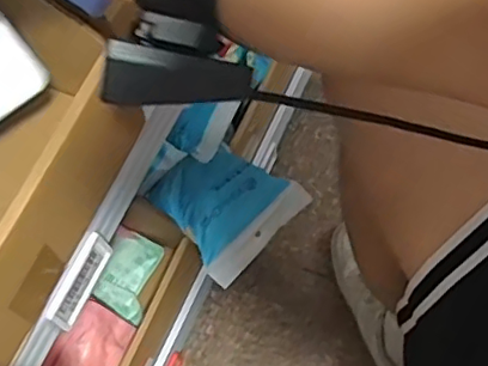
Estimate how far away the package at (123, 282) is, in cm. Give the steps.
Opposite edges: (146, 237), (115, 313)
Actual span ≈ 10.0 cm
Span in pixels = √((146 − 115)² + (313 − 237)²) = 82 px
Focal length ≈ 670 px
Distance = focal length × actual span ÷ span in pixels = 670 × 10.0 ÷ 82 = 81.7 cm
